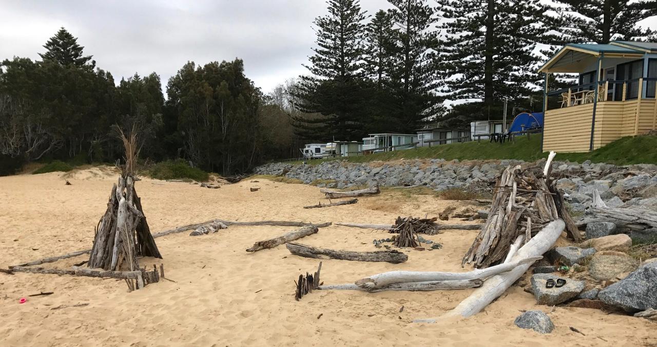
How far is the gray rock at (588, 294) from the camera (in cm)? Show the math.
Edges: (577, 296), (597, 297)
Real span ≈ 22.7 cm
Span in pixels = √((597 - 577)² + (297 - 296)²) = 20 px
Focal length ≈ 340 px
Distance = focal length · real span / span in pixels = 340 · 22.7 / 20 = 385.9 cm
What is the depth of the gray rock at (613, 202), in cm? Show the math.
Edges: (604, 202), (623, 202)
Real span ≈ 37.7 cm
Span in pixels = 623 - 604 = 19 px
Distance = focal length · real span / span in pixels = 340 · 37.7 / 19 = 674.6 cm
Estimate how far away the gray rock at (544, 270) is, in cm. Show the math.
Edges: (532, 270), (556, 269)
Real span ≈ 33.0 cm
Span in pixels = √((556 - 532)² + (270 - 269)²) = 24 px
Distance = focal length · real span / span in pixels = 340 · 33.0 / 24 = 467.5 cm
